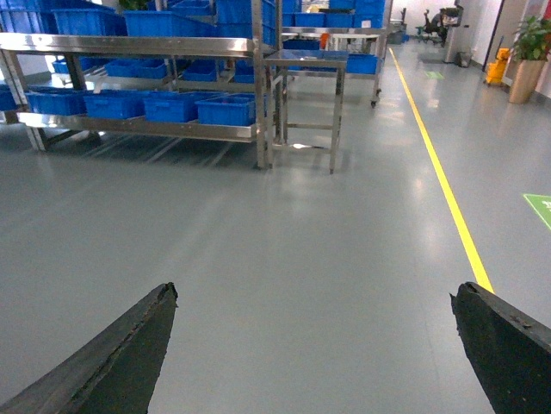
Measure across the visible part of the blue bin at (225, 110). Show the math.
True size: about 38.3 cm
Opposite edges: (198, 110), (254, 110)
Apparent size = 254 - 198 = 56 px
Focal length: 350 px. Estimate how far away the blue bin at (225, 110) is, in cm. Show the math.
Depth = focal length * true size / apparent size = 350 * 38.3 / 56 = 239.4 cm
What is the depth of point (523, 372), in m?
0.075
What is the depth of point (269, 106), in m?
2.405
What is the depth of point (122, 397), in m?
0.073
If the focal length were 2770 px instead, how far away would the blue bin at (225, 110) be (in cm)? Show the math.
Depth = focal length * true size / apparent size = 2770 * 38.3 / 56 = 1894.5 cm
